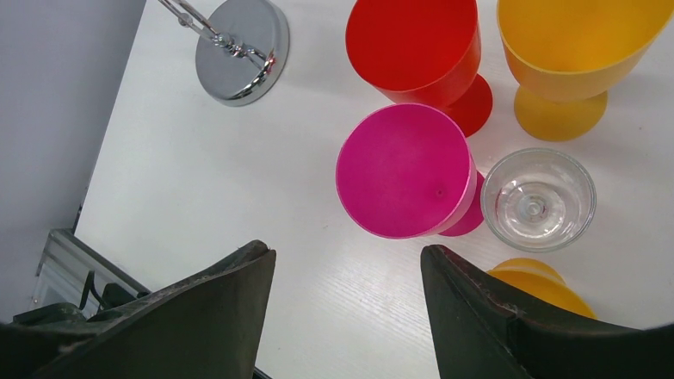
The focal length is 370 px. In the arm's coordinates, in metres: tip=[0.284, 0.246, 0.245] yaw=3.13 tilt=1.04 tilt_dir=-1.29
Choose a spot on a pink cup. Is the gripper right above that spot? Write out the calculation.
Pink cup: at (410, 180)
Spot straight below the gripper: (455, 246)
Gap right in the picture ≈ -0.018 m
Gap up in the picture ≈ 0.053 m
Picture right, in the arm's axes = (cos(yaw), sin(yaw)) = (cos(3.13), sin(3.13)) = (-1.000, 0.012)
Picture up, in the arm's axes = (-sin(yaw), cos(yaw)) = (-0.012, -1.000)
Move = gap right · picture right + gap up · picture up = -0.018 · (-1.000, 0.012) + 0.053 · (-0.012, -1.000) = (0.017, -0.053) m
Goal = tip + move = (0.284, 0.246) + (0.017, -0.053) = (0.301, 0.193) m
Length of the move = √(0.017² + (-0.053)²) = 0.056 m
Lined up (within 0.02 m)? 0.056 ≥ 0.02, so no
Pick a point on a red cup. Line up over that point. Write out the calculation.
Red cup: at (412, 38)
Spot straight below the gripper: (455, 246)
Gap right in the picture ≈ 0.002 m
Gap up in the picture ≈ 0.139 m
Picture right, in the arm's axes = (cos(yaw), sin(yaw)) = (cos(3.13), sin(3.13)) = (-1.000, 0.012)
Picture up, in the arm's axes = (-sin(yaw), cos(yaw)) = (-0.012, -1.000)
Move = gap right · picture right + gap up · picture up = 0.002 · (-1.000, 0.012) + 0.139 · (-0.012, -1.000) = (-0.004, -0.139) m
Goal = tip + move = (0.284, 0.246) + (-0.004, -0.139) = (0.280, 0.107) m
Length of the move = √((-0.004)² + (-0.139)²) = 0.139 m
Lined up already (within 0.02 m)? 0.139 ≥ 0.02, so no
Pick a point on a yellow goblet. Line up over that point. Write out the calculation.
Yellow goblet: at (577, 42)
Spot straight below the gripper: (455, 246)
Gap right in the picture ≈ 0.101 m
Gap up in the picture ≈ 0.137 m
Picture right, in the arm's axes = (cos(yaw), sin(yaw)) = (cos(3.13), sin(3.13)) = (-1.000, 0.012)
Picture up, in the arm's axes = (-sin(yaw), cos(yaw)) = (-0.012, -1.000)
Move = gap right · picture right + gap up · picture up = 0.101 · (-1.000, 0.012) + 0.137 · (-0.012, -1.000) = (-0.103, -0.136) m
Goal = tip + move = (0.284, 0.246) + (-0.103, -0.136) = (0.181, 0.110) m
Length of the move = √((-0.103)² + (-0.136)²) = 0.171 m
Lined up already (within 0.02 m)? 0.171 ≥ 0.02, so no
